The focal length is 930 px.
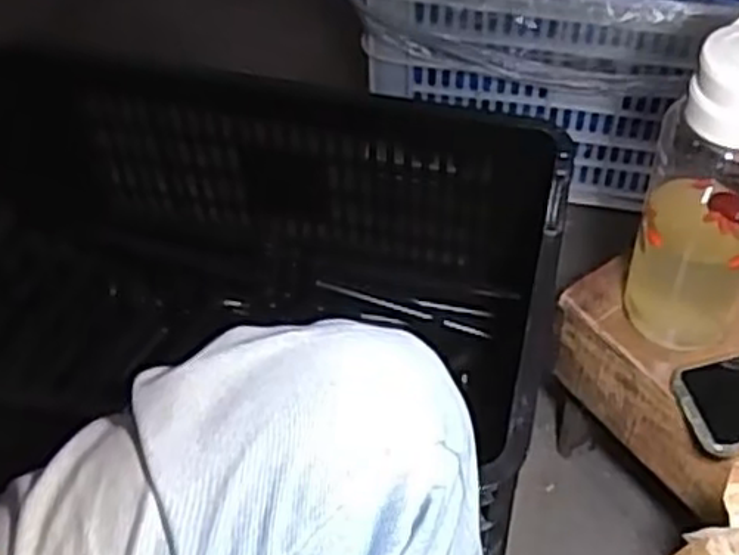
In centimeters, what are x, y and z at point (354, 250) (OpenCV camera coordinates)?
(-1.4, -2.8, 95.9)

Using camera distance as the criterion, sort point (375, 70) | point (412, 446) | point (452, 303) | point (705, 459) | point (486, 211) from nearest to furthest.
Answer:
point (412, 446) < point (705, 459) < point (486, 211) < point (452, 303) < point (375, 70)

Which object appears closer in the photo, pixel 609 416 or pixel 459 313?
pixel 609 416

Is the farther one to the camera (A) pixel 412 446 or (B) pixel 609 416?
(B) pixel 609 416

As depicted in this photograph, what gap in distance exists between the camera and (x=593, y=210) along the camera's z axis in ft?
3.740

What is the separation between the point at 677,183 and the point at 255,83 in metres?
0.371

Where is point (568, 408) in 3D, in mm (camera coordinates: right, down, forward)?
(186, 122, 854)

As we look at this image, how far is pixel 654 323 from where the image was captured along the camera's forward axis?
28.10 inches

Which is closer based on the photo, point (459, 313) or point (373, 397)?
point (373, 397)

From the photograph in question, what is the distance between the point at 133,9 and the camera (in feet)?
5.614

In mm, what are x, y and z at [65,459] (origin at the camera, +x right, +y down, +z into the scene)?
(-150, 91, 484)

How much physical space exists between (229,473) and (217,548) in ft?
0.114

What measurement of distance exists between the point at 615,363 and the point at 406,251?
0.271m

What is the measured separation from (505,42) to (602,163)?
8.19 inches

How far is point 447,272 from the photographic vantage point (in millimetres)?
931

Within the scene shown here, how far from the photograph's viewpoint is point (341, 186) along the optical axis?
0.888 m

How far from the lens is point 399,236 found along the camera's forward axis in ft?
3.008

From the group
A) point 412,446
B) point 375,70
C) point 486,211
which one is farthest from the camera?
point 375,70

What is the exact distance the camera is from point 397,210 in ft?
2.936

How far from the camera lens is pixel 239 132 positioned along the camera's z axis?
85.3 cm

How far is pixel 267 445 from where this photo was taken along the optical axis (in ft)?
1.459

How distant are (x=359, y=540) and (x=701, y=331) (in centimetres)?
37.2

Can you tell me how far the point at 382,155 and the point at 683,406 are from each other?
34.9 centimetres
